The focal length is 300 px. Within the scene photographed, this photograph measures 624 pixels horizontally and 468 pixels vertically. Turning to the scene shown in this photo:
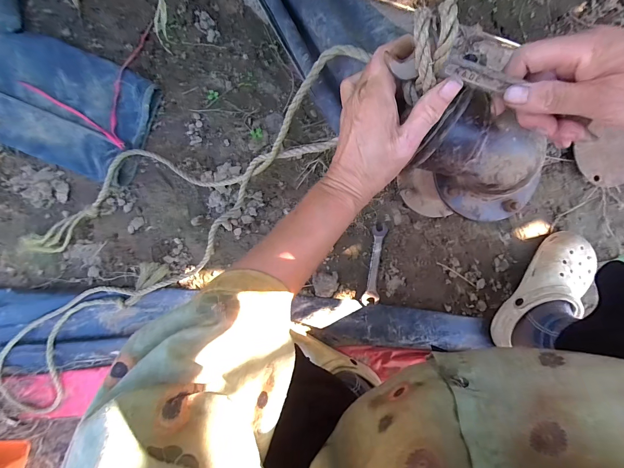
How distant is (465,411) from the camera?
210 mm

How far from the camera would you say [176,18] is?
523 millimetres

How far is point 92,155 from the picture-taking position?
535 millimetres

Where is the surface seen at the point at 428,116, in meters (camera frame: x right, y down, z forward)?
(0.084, -0.085, 0.215)

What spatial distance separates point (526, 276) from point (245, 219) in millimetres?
555

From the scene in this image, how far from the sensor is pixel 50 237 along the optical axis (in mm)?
535

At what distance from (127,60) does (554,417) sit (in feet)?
2.394

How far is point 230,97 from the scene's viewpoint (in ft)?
1.782

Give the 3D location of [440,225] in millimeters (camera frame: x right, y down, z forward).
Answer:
(252, -17, 581)

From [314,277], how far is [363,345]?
0.165 metres

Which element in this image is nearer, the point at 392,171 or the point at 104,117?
the point at 392,171

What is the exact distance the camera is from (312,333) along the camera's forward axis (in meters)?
0.585

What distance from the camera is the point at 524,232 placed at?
1.926 ft

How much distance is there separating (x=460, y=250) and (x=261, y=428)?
50.6 cm

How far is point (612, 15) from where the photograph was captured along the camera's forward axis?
1.763ft

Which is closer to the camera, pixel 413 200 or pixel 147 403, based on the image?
pixel 147 403

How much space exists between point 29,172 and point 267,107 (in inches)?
17.71

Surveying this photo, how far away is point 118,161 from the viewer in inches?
20.18

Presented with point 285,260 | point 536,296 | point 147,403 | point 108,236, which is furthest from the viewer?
point 108,236

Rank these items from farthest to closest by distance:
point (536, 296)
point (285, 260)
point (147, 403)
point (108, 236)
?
point (108, 236)
point (536, 296)
point (285, 260)
point (147, 403)

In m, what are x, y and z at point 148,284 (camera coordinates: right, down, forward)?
(-0.310, 0.096, 0.563)

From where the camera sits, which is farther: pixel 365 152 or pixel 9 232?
pixel 9 232

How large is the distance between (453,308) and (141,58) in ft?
2.462
